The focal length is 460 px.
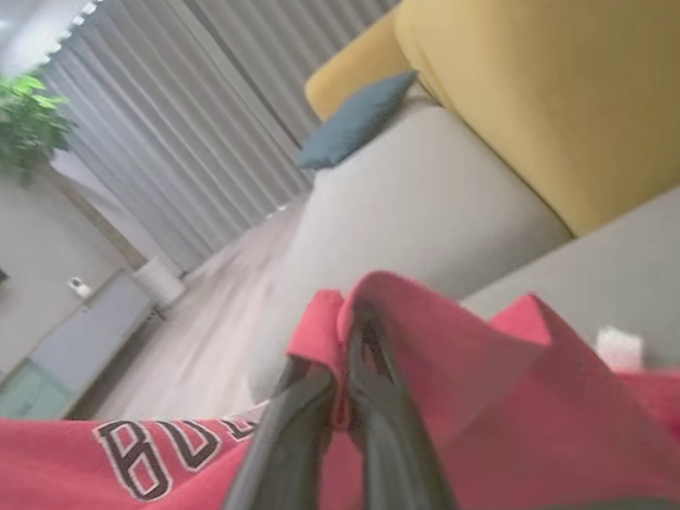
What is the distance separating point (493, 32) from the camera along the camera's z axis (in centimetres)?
50.4

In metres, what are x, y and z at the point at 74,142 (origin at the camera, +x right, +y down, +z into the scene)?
(-2.326, -0.984, 4.043)

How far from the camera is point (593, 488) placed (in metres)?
0.214

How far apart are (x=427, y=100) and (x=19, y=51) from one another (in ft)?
12.066

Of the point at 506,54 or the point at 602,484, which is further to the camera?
the point at 506,54

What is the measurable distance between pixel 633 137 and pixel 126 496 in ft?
1.837

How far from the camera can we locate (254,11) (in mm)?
3526

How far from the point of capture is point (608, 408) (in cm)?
17.4

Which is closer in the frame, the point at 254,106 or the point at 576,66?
the point at 576,66

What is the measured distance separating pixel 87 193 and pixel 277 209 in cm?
159.1

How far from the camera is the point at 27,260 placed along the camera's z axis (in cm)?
306.6

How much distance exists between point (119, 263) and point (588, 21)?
3.897 metres

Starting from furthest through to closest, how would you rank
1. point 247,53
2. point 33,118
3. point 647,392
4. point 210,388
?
point 247,53
point 33,118
point 210,388
point 647,392

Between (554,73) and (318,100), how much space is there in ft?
8.402

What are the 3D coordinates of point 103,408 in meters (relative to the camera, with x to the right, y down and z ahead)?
(-1.317, 0.856, 2.495)

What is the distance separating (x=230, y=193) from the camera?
4.108 meters

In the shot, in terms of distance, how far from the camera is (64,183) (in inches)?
137.99

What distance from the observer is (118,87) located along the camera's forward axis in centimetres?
383.3

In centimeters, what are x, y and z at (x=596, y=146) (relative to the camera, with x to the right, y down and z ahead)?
(28.1, -11.9, 50.9)

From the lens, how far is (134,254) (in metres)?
3.696

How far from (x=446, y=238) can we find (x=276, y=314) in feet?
1.185

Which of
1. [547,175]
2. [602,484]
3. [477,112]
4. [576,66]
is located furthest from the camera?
[477,112]

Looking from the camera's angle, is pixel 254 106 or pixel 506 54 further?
pixel 254 106
